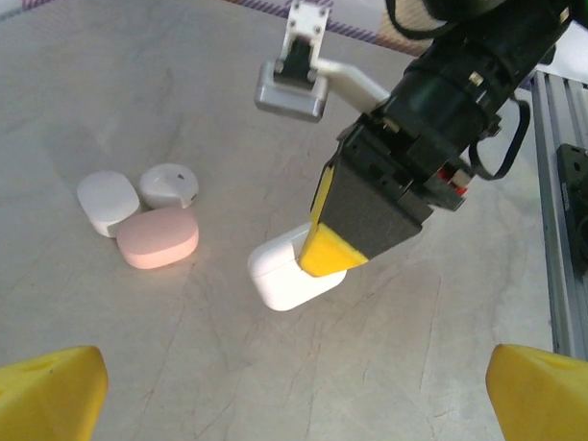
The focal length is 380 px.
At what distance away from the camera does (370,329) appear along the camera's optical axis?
0.908ft

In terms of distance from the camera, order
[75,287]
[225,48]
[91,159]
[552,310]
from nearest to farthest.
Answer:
[75,287] → [552,310] → [91,159] → [225,48]

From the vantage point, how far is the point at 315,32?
7.81 inches

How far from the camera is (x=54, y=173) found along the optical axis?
33.8 centimetres

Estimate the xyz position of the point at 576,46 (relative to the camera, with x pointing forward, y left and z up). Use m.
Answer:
(0.569, -0.428, 0.263)

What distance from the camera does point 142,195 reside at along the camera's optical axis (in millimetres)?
314

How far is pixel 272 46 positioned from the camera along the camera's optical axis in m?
0.55

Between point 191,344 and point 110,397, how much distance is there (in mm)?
56

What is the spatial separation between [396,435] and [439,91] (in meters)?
0.21

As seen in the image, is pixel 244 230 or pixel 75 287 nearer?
pixel 75 287

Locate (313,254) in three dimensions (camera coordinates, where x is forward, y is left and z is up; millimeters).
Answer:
(218, -11, -19)

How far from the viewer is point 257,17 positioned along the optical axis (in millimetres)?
605

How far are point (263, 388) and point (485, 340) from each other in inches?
6.70

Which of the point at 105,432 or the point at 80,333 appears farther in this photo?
the point at 80,333

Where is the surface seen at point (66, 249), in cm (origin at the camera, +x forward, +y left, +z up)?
(28.9, 17.6, -2.2)

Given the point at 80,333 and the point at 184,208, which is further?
the point at 184,208

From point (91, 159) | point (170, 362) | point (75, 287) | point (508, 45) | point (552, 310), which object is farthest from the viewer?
point (91, 159)

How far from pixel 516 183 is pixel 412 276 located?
195 mm

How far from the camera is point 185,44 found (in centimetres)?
51.9

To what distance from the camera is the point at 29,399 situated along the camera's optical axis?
6.9 cm

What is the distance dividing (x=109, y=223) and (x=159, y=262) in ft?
0.16

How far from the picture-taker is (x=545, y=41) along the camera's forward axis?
0.20m

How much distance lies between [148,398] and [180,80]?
368mm
